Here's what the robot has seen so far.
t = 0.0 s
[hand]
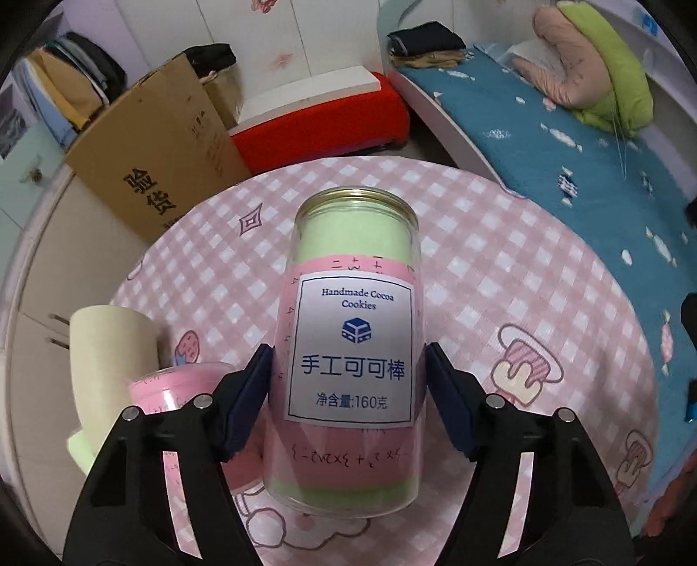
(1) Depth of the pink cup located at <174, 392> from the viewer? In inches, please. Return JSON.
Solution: {"answer_in": 3.9}
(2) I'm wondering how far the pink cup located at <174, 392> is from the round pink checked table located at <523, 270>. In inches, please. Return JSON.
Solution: {"answer_in": 8.4}
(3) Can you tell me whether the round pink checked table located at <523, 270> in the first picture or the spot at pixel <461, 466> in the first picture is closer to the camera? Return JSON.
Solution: {"answer": "spot at pixel <461, 466> in the first picture"}
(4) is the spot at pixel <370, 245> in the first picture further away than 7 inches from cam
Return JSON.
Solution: {"answer": false}
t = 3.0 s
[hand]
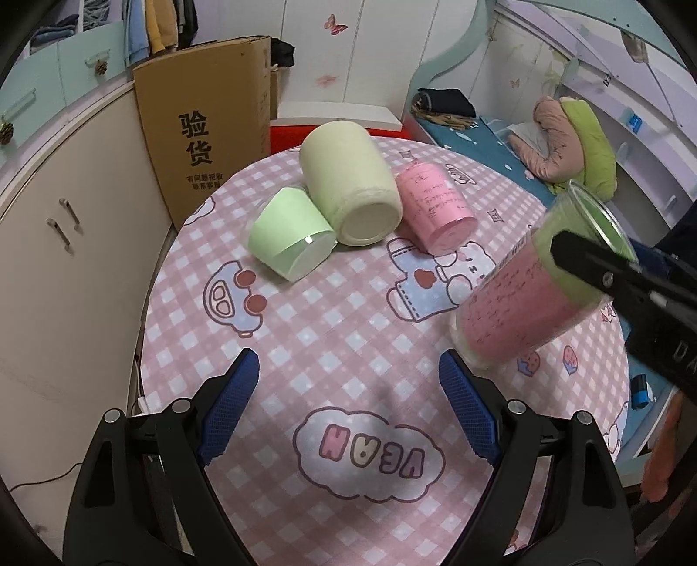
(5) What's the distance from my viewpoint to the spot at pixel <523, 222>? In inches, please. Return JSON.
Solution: {"answer_in": 12.3}
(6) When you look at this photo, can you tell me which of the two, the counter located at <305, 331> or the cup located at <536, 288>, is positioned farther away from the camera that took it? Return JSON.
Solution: {"answer": "counter"}
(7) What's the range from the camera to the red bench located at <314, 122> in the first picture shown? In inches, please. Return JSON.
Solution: {"answer_in": 38.4}
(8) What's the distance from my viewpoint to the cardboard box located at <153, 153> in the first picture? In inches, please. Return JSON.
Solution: {"answer_in": 22.3}
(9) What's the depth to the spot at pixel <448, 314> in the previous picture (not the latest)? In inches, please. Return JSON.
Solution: {"answer_in": 5.9}
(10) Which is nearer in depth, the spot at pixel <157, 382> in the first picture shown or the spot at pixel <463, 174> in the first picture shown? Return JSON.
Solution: {"answer": "spot at pixel <157, 382> in the first picture shown"}
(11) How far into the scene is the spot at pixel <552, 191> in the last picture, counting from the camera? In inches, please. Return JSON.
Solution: {"answer_in": 41.6}
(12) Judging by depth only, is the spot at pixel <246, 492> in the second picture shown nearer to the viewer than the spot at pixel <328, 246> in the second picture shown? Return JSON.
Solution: {"answer": true}
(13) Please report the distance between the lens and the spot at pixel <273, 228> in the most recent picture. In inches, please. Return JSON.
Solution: {"answer_in": 6.7}
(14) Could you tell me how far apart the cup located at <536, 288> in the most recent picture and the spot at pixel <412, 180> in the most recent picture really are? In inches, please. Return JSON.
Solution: {"answer_in": 5.8}
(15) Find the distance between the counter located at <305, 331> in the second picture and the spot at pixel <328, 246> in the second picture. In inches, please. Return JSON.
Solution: {"answer_in": 2.6}
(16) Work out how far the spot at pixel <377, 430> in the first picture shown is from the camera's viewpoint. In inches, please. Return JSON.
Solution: {"answer_in": 3.1}
